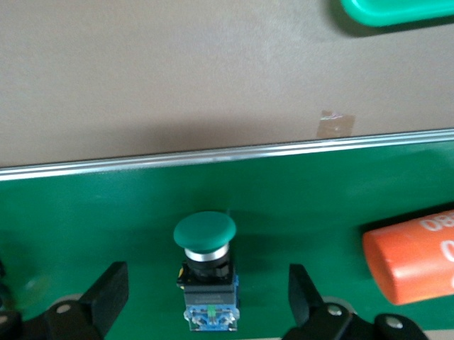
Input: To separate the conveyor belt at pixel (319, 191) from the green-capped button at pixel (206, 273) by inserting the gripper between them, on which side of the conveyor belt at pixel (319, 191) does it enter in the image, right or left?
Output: left
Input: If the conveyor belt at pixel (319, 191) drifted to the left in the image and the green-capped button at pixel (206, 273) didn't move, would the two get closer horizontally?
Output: yes
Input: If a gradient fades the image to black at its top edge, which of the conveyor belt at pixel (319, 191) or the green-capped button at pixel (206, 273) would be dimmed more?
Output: the conveyor belt
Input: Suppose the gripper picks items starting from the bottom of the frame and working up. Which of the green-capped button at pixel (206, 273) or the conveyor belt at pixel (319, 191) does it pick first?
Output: the green-capped button
